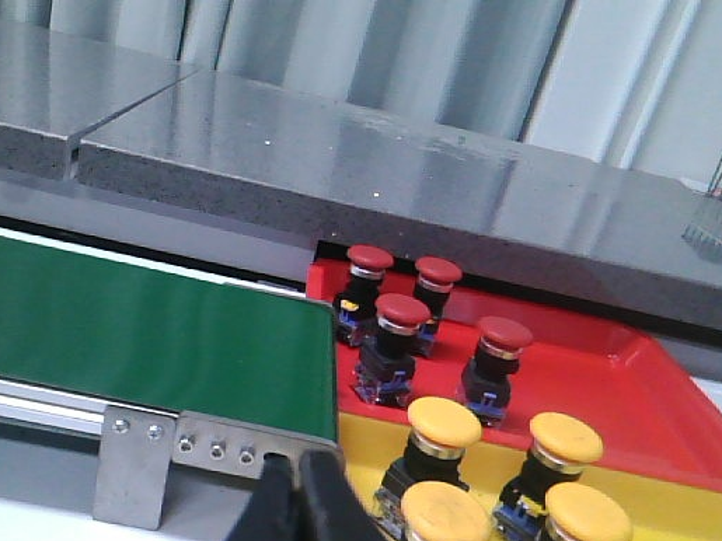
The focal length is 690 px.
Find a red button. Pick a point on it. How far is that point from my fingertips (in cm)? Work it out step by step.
Where the fingertips would meet: at (312, 509), depth ~ 11.7 cm
Red button: at (372, 258), depth ~ 53.5 cm
Ahead = object depth - fingertip depth = 53.5 - 11.7 = 41.8 cm
Right of the fingertips ~ 5.7 cm
Down from the fingertips ~ -8.0 cm
Distance = sqrt(ahead**2 + right**2 + down**2) = sqrt(41.8**2 + 5.7**2 + (-8.0)**2) = 42.9 cm
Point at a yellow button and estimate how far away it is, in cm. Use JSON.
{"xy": [446, 517], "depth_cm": 28.2}
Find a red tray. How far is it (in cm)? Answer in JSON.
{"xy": [596, 370], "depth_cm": 62.2}
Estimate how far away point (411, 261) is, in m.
0.622
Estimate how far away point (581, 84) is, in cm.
115.0
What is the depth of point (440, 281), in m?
0.540
